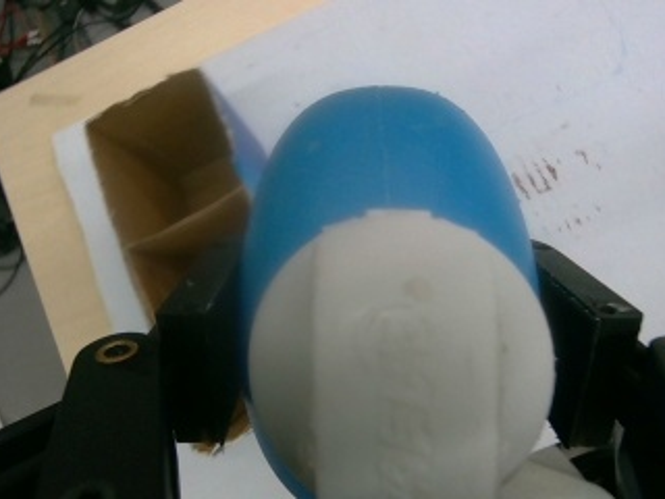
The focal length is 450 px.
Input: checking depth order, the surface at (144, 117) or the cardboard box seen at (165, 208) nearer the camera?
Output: The surface at (144, 117).
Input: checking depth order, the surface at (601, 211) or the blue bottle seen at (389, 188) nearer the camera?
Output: The blue bottle seen at (389, 188).
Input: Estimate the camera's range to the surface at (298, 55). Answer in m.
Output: Approx. 0.484 metres.
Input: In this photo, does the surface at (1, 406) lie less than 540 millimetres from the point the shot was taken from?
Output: No.
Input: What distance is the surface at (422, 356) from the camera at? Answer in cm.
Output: Approx. 5.6 centimetres.
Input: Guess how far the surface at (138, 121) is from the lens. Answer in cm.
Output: Approx. 35.5 centimetres.
